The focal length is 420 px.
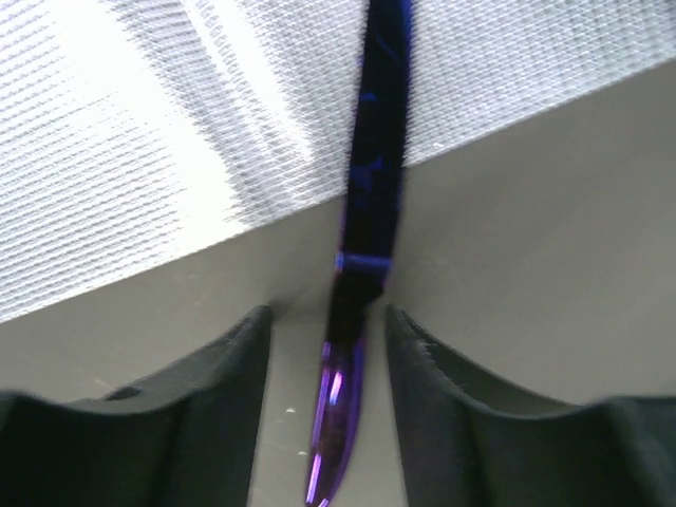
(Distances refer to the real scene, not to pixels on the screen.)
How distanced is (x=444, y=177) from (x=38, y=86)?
0.129 metres

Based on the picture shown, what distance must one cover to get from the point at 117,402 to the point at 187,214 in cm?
8.3

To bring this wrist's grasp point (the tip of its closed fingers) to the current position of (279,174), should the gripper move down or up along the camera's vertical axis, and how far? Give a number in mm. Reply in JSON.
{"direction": "up", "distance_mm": 47}

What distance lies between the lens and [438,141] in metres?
0.132

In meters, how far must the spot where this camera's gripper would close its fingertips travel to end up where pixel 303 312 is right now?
0.009

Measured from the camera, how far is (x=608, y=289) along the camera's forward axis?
0.149 meters

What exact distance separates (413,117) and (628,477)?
0.377ft

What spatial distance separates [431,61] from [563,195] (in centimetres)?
6.3

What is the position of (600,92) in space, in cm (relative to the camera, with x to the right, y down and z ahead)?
(8.3, -5.2, 12.9)

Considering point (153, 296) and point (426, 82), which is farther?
point (153, 296)

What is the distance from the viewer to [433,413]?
7.8cm

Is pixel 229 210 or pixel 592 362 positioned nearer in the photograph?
pixel 229 210

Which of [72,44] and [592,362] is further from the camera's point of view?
[592,362]

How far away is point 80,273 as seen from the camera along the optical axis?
143 mm

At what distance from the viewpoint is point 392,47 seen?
123mm

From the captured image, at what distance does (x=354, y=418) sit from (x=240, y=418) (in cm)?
7.4

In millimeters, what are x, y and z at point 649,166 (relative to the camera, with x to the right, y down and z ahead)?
(103, -30, 136)

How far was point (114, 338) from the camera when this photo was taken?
15.2 cm

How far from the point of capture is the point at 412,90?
0.417 ft

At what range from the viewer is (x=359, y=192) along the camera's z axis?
13.6cm

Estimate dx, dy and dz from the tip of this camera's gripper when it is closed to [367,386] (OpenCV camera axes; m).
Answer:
(0.015, 0.030, 0.010)

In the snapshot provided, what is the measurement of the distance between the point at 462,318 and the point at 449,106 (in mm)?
74

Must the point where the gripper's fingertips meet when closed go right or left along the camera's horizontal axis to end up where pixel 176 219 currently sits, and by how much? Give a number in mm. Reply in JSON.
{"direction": "left", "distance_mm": 50}

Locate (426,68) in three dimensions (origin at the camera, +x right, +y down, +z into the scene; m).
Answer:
(0.027, -0.058, 0.125)

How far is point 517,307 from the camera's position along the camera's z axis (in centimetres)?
15.1
